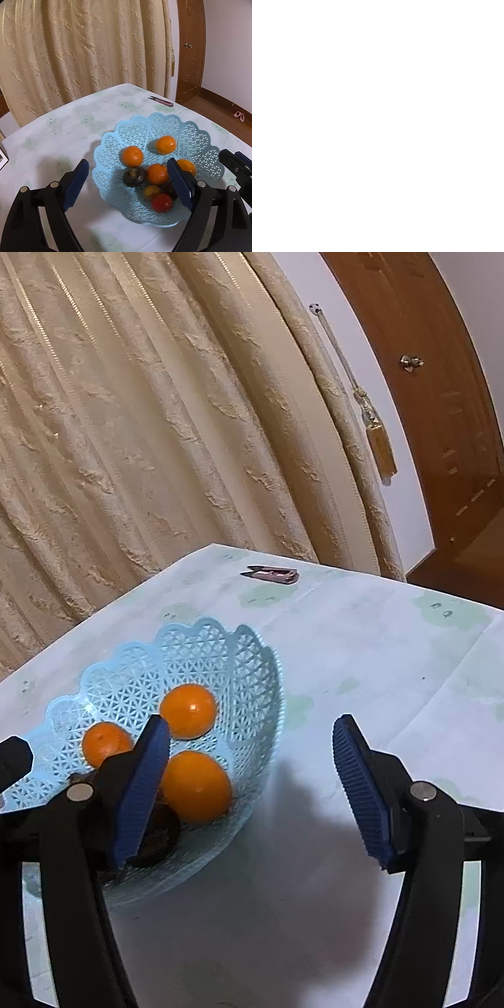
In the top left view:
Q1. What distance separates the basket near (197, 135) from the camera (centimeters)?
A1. 20.8

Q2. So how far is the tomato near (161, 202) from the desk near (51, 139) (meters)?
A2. 0.318

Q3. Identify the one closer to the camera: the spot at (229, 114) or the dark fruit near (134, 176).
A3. dark fruit near (134, 176)

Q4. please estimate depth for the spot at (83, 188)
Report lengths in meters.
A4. 0.190

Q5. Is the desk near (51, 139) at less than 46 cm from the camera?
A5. Yes.

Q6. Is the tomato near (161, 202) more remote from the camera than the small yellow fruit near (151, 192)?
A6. No.

